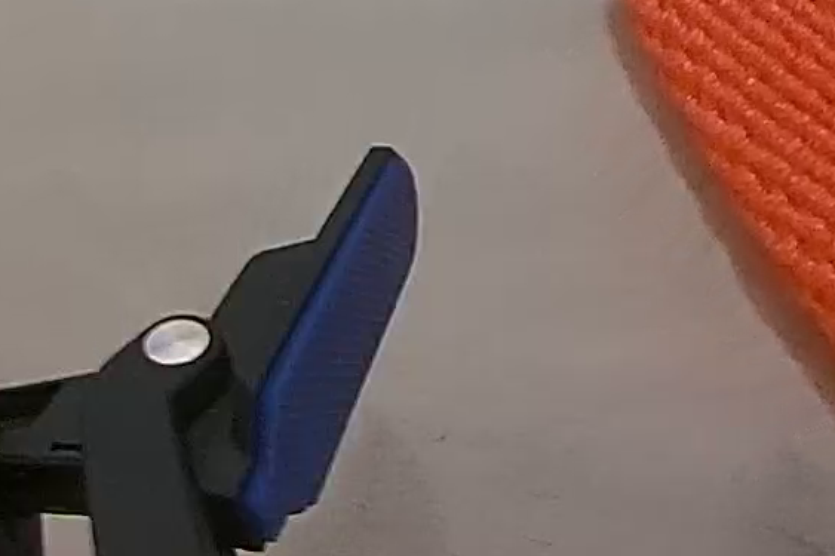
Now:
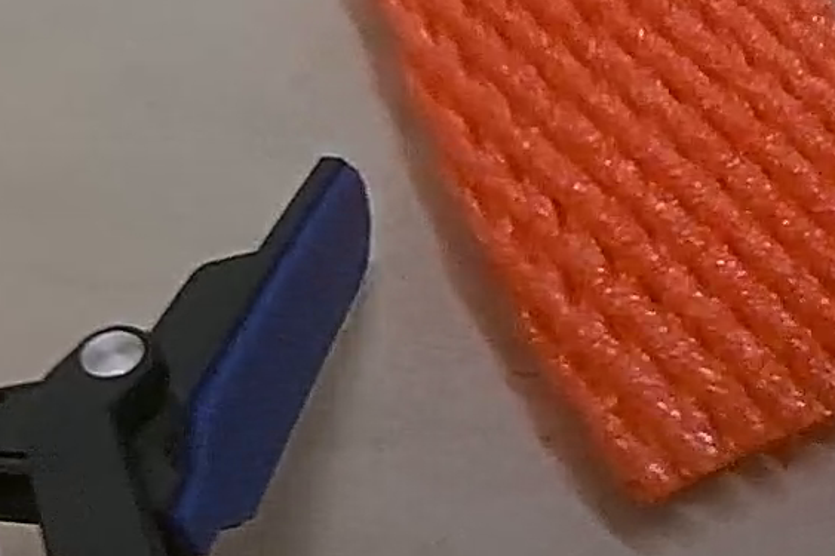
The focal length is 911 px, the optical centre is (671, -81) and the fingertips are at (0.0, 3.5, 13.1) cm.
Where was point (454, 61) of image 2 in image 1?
[744, 139]
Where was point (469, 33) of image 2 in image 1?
[752, 119]
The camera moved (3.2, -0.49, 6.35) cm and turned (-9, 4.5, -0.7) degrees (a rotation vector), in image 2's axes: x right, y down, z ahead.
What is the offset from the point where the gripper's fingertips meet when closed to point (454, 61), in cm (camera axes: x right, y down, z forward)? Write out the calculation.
In image 1: (744, 139)
Lens distortion: small
With the camera's turn undone = (744, 139) rotated by (9, -4.5, 0.7) degrees = (669, -8)
Shift in x = 669 − 454 = 215 px
Pixels from centre = 669 − 671 = -2 px
Depth = (focal length × move right − pixels from centre × move ahead) / shift = (911 × 3.2 − (-2) × 6.35) / 215 = (2915.2 − (-12.7)) / 215 = 2927.9 / 215 = 13.6 cm
Right of the camera = (x − centre x) × depth / focal length = (454 − 671) × 13.6 / 911 = -3.2 cm
Down from the camera = (y − centre y) × depth / focal length = (61 − (-81)) × 13.6 / 911 = 2.1 cm
Offset = (right, down, depth) − fingertips = (-3.2, 2.1, 13.6) − (0.0, 3.5, 13.1) = (-3.2, -1.4, 0.5) cm
Between the fingers? maybe
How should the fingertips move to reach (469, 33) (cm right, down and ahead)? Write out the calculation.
In image 1: (752, 119)
Lens distortion: small
With the camera's turn undone = (752, 119) rotated by (9, -4.5, 0.7) degrees = (678, -27)
Shift in x = 678 − 469 = 209 px
Pixels from centre = 678 − 671 = 7 px
Depth = (focal length × move right − pixels from centre × move ahead) / shift = (911 × 3.2 − 7 × 6.35) / 209 = (2915.2 − 44.45) / 209 = 2870.75 / 209 = 13.7 cm
Right of the camera = (x − centre x) × depth / focal length = (469 − 671) × 13.7 / 911 = -3.0 cm
Down from the camera = (y − centre y) × depth / focal length = (33 − (-81)) × 13.7 / 911 = 1.7 cm
Offset = (right, down, depth) − fingertips = (-3.0, 1.7, 13.7) − (0.0, 3.5, 13.1) = (-3.0, -1.8, 0.6) cm
Between the fingers? maybe
